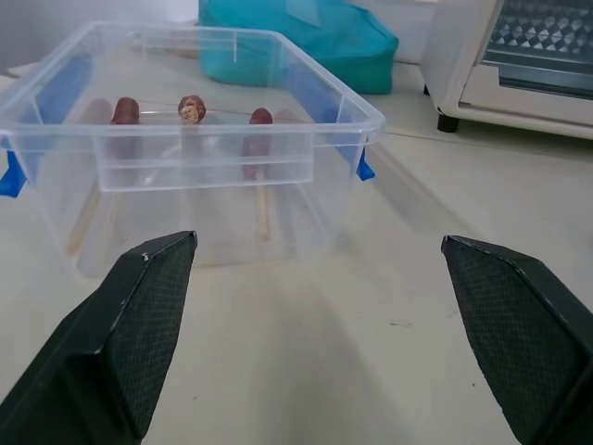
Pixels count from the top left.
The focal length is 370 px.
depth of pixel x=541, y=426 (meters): 0.064
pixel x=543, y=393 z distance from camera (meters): 0.063
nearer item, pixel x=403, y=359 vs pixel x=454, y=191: pixel x=403, y=359
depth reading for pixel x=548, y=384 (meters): 0.062
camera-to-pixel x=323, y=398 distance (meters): 0.128
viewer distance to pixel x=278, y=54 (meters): 0.287
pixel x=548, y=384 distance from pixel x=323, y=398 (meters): 0.081
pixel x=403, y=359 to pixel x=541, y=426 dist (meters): 0.079
